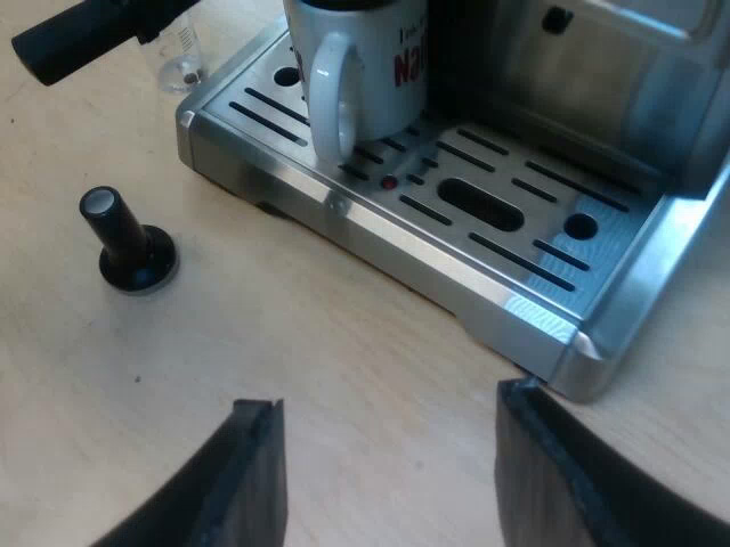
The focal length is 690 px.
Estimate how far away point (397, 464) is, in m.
0.390
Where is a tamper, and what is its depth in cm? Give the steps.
Position in the image: (126, 245)
Opposite edges: (78, 207), (164, 281)
Span in the image = √((164 - 78)² + (281 - 207)²) = 113 px
Physical span ≈ 7.2 cm
Depth = focal length × physical span / span in the image = 690 × 7.2 / 113 = 44.0 cm
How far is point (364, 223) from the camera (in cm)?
41.5
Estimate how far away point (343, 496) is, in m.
0.383
